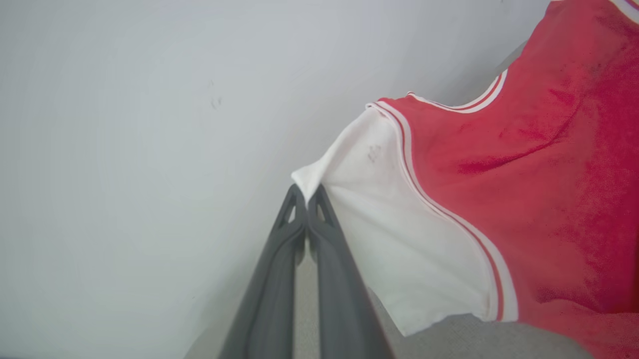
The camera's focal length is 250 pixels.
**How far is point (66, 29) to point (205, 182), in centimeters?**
approx 29.2 cm

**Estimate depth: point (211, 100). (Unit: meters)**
Somewhere near 0.402 m.

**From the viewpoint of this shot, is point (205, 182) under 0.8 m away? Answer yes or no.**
yes

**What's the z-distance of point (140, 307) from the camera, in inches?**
Estimated at 21.2 in.

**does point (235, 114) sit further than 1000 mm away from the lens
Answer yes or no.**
no

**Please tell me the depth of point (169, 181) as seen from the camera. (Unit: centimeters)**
Estimated at 43.8 cm.

